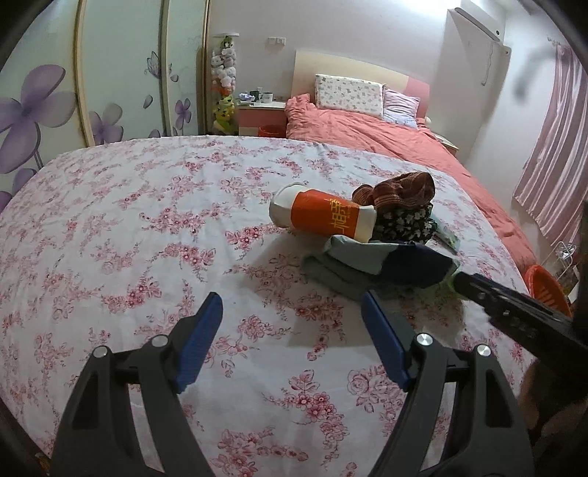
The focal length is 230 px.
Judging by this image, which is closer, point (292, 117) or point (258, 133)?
point (292, 117)

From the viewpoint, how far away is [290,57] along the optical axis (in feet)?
5.403

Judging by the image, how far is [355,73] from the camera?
1.687m

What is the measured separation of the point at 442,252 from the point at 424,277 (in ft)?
0.418

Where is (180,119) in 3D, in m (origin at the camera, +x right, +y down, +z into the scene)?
(-0.911, -0.981, 1.487)

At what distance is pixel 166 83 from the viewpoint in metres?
1.069

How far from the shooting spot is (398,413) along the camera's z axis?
120mm

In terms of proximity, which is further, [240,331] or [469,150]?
[469,150]

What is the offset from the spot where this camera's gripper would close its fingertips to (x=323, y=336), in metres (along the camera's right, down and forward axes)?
(0.024, 0.040, 0.034)

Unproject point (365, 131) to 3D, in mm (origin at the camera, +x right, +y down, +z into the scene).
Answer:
(516, -777, 1431)

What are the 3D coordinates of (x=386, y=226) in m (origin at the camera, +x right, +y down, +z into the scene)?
(0.098, -0.015, 0.225)

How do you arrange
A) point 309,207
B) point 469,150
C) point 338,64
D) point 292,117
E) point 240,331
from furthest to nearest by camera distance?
point 469,150 → point 338,64 → point 292,117 → point 309,207 → point 240,331

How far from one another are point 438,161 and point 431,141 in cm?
52.2

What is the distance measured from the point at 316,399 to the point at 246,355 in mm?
60

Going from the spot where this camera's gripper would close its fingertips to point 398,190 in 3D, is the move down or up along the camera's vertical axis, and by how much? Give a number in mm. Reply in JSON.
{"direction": "up", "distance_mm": 83}

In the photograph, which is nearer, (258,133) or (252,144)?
(252,144)

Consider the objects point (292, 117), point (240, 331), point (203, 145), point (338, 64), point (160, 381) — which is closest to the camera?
point (160, 381)

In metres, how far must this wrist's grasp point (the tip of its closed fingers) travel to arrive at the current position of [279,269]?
0.076

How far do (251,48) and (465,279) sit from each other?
2.388 meters

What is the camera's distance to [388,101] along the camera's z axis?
5.865 feet

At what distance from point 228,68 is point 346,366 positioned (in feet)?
7.396

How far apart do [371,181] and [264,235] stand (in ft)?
0.715

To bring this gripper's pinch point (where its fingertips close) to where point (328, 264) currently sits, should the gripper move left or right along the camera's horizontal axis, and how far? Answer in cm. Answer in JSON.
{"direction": "right", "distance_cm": 3.0}

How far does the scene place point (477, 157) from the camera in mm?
2193

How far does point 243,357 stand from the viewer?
0.145m

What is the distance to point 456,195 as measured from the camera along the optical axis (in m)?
0.383

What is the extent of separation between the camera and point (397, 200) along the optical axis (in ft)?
0.638
